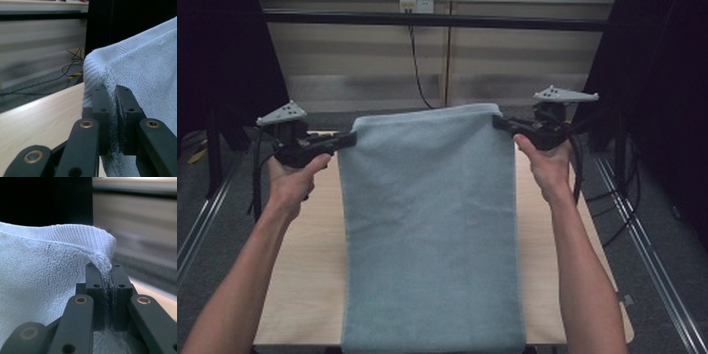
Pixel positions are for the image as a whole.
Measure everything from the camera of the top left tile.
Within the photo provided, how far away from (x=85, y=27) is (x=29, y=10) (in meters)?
0.758

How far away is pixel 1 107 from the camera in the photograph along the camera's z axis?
134.7 cm

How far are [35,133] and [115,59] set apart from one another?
0.313m

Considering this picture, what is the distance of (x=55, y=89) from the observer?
64.94 inches

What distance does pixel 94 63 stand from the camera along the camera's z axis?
0.419 ft

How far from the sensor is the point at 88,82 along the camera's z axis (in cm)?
12.1

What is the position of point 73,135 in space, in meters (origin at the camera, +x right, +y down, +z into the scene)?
(-0.006, 0.019, 0.065)

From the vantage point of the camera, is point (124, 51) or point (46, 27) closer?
point (124, 51)

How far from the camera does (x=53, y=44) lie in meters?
1.698

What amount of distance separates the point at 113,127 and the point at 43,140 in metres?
0.318

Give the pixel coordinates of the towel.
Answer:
[167, 88]

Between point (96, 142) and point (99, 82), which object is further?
point (99, 82)

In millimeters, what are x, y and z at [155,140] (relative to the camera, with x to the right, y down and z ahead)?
(25, 20, 59)

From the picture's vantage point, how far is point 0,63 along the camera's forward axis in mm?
1412

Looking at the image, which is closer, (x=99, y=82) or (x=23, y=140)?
(x=99, y=82)

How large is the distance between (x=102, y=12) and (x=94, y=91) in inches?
53.57

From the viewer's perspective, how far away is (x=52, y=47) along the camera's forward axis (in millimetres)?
1714

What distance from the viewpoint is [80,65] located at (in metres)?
2.155
